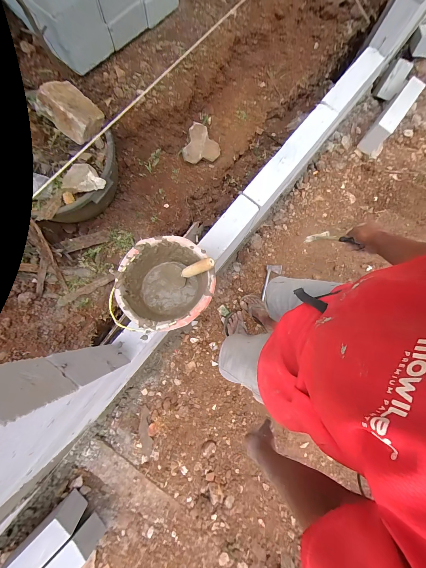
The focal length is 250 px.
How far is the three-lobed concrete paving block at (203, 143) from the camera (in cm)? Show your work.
Opposite edges: (195, 122), (195, 164)
Real span ≈ 21.8 cm
Apparent span = 164 - 122 = 42 px
Distance from the camera = focal length * real span / apparent span = 250 * 21.8 / 42 = 129.8 cm
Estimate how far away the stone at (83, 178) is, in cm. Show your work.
Opposite edges: (61, 185), (106, 182)
Real span ≈ 16.8 cm
Apparent span = sqrt((106 - 61)^2 + (185 - 182)^2) = 45 px
Distance from the camera = focal length * real span / apparent span = 250 * 16.8 / 45 = 93.3 cm
